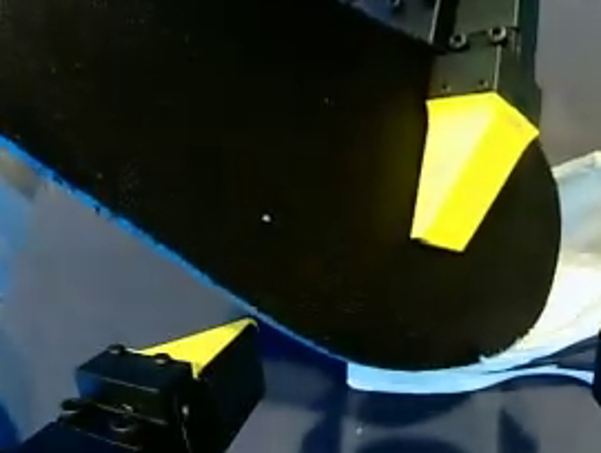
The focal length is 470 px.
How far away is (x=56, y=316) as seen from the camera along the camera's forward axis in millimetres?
317

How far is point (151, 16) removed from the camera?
0.229ft

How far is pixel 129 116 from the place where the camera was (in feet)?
0.227

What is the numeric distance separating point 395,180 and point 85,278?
0.291m

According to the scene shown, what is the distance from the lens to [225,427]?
9.9cm

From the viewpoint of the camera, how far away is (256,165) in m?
0.084

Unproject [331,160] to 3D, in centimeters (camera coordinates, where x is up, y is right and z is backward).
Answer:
(1.3, 0.6, -9.4)

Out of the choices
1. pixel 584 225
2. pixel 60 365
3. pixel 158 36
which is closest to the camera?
pixel 158 36

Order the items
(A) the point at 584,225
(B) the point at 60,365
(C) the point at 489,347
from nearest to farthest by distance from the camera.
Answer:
(C) the point at 489,347
(A) the point at 584,225
(B) the point at 60,365

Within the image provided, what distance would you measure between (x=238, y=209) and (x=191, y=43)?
3.0 cm

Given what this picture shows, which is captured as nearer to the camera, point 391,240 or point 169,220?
point 169,220

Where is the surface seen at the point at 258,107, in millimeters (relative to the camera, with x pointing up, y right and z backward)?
(21, -8, -83)

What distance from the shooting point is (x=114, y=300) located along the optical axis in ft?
1.018

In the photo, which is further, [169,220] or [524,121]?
[524,121]

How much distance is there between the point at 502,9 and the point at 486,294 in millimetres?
80

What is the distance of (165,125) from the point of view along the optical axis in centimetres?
7.3

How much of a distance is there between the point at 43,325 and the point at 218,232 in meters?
0.313

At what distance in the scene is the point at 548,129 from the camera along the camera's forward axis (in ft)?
0.928

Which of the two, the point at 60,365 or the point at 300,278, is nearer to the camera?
the point at 300,278

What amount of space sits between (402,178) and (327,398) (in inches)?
7.20

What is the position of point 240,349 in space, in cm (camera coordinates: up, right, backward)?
(-3.0, -1.6, -11.2)

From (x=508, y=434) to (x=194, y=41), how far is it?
0.790 ft

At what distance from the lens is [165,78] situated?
0.237 feet
